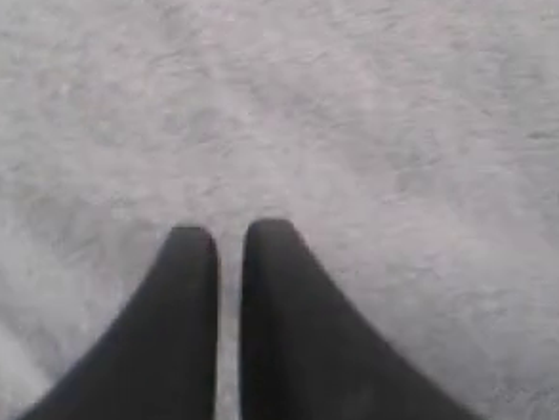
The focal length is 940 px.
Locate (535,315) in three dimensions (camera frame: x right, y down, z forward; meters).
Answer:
(0.052, 0.021, 0.199)

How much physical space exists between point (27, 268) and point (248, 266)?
78mm

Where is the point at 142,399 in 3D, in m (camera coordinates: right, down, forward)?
(-0.011, 0.015, 0.077)

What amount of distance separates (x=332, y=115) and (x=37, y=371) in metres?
0.074

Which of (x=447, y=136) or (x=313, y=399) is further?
(x=447, y=136)

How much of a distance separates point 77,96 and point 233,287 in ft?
0.250

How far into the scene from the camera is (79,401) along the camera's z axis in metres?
0.076

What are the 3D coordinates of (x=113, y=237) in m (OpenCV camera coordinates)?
(-0.031, 0.005, 0.175)

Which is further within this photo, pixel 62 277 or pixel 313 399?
pixel 62 277

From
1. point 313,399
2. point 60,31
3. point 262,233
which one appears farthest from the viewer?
point 60,31

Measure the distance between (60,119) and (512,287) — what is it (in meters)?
0.097

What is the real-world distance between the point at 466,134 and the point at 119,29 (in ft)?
0.246

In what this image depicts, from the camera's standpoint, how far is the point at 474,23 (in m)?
0.199

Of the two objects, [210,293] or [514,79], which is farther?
[514,79]

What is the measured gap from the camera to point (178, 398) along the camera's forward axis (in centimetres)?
7.8

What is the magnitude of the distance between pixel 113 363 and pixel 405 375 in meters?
0.025

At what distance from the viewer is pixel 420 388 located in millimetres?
81

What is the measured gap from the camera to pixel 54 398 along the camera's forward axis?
77 millimetres

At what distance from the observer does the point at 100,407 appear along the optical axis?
0.248ft

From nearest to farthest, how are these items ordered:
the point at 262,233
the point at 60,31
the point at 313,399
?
1. the point at 313,399
2. the point at 262,233
3. the point at 60,31

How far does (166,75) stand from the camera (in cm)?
17.9

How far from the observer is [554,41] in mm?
205

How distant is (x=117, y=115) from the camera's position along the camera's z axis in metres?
0.176
